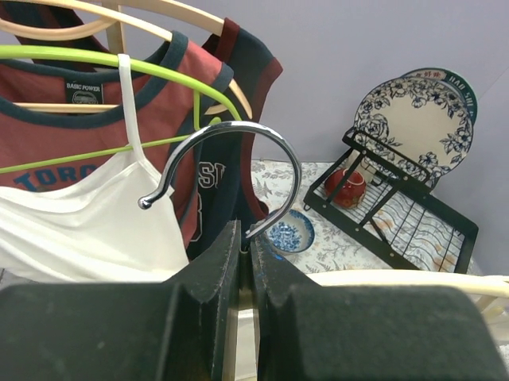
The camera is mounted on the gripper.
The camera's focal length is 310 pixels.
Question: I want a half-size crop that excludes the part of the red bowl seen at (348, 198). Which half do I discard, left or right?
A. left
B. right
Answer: B

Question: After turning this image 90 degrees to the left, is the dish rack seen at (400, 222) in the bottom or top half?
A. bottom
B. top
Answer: B

